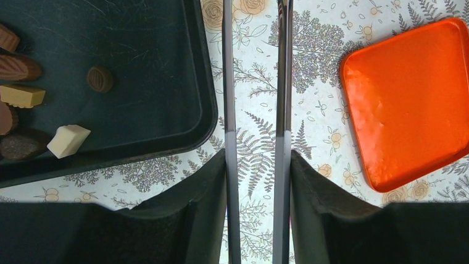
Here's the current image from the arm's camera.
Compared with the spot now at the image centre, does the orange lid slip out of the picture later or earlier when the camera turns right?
later

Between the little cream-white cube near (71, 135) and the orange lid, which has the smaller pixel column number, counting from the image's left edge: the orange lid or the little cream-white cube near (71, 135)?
the little cream-white cube

